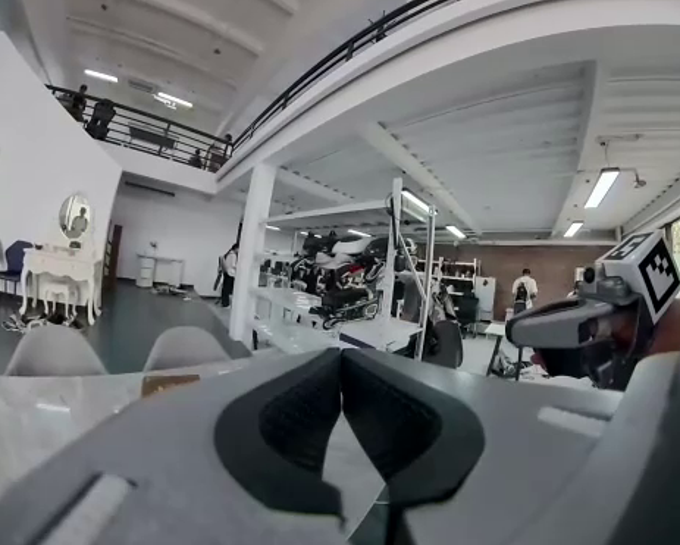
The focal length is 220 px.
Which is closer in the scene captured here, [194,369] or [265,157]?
[194,369]

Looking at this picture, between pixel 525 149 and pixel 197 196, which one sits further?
pixel 197 196

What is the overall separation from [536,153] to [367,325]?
2794 millimetres

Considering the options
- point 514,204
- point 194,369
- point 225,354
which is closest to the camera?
point 194,369

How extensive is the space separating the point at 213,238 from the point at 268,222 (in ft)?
13.49

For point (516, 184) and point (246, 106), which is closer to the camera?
point (516, 184)

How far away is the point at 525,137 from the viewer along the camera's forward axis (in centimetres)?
169.6

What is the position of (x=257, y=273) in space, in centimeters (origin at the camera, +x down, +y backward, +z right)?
(3.6, -292.2, -111.5)

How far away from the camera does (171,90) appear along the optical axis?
461.4 centimetres

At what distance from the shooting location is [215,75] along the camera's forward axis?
448.3 centimetres

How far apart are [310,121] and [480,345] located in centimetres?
546.8

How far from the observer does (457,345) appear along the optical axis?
134.9 centimetres

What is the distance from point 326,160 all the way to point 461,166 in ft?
6.55

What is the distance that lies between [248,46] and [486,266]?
8.69 metres

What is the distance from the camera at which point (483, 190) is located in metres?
3.26

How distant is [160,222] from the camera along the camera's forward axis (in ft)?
15.28

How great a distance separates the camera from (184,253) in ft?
17.13

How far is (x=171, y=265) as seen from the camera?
16.487ft

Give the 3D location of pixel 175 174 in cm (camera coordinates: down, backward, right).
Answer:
(-203.1, -384.1, -359.4)

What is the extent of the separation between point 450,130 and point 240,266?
9.919ft

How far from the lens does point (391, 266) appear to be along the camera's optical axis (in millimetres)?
1313

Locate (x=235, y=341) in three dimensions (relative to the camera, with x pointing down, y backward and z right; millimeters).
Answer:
(977, -2877, -1419)

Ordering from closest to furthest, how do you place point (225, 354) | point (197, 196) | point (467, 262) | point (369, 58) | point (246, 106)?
point (225, 354)
point (369, 58)
point (246, 106)
point (197, 196)
point (467, 262)
